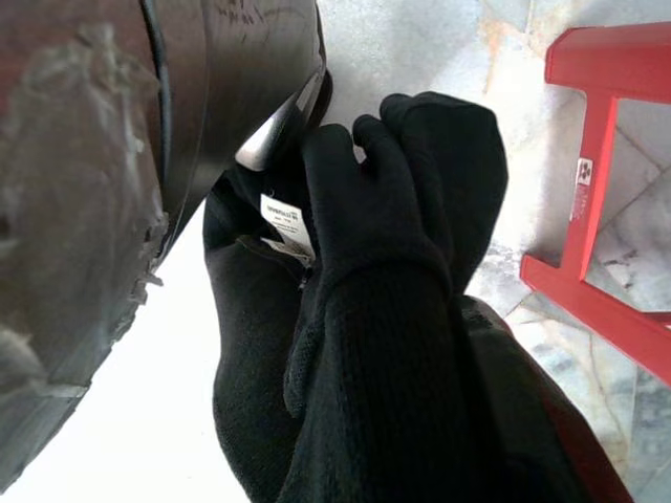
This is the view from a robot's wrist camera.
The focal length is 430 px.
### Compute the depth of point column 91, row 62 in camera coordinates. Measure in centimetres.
7.3 centimetres or so.

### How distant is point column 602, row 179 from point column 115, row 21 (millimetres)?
I get 498 millimetres.

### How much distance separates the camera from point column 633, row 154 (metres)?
That's 0.582 metres.

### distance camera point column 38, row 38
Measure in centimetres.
I'd estimate 6.5 centimetres.

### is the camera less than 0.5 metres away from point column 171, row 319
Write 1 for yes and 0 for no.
0

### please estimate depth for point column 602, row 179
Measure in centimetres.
45.3 centimetres.

